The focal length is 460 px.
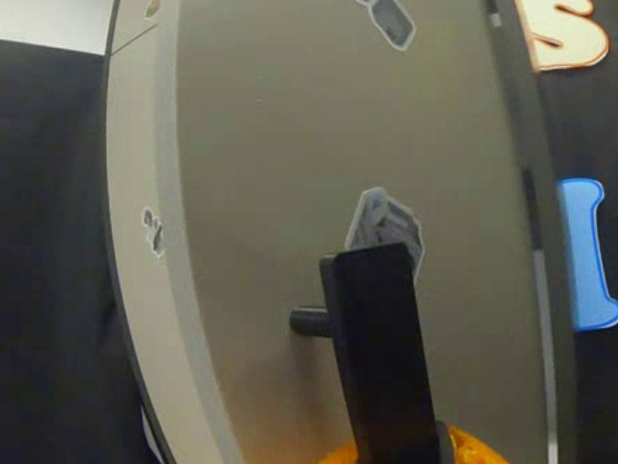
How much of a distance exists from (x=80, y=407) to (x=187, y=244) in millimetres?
1205

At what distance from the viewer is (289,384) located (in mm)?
138

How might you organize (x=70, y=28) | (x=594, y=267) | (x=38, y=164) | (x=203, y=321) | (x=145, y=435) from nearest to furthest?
(x=203, y=321)
(x=594, y=267)
(x=145, y=435)
(x=38, y=164)
(x=70, y=28)

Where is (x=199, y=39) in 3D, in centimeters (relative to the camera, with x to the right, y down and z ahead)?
(-3.9, -7.0, 13.3)

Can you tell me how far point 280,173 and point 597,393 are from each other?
845 mm

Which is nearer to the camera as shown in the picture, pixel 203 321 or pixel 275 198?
pixel 203 321

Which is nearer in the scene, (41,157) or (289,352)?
(289,352)

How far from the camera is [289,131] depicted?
0.498 ft

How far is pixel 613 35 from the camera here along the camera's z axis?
0.652m

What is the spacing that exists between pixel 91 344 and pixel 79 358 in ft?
0.225

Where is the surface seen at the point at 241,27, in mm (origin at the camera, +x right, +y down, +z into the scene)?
(-27, -80, 142)

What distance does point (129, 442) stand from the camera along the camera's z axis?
999 millimetres

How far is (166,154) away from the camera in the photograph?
0.128 m

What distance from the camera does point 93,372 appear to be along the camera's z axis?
103.1 centimetres

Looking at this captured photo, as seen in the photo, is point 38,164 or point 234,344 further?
point 38,164

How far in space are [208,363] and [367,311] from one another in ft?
0.161

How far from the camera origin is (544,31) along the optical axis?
704mm

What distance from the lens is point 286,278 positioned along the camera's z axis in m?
0.144

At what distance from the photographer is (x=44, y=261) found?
1114 mm

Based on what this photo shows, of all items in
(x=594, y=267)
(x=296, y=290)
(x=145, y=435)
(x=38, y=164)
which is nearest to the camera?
(x=296, y=290)

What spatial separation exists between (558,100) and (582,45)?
0.146 metres

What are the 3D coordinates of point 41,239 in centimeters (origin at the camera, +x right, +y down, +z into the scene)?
(-77.8, 1.5, 113.1)

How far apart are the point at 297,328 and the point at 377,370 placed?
3.5 centimetres
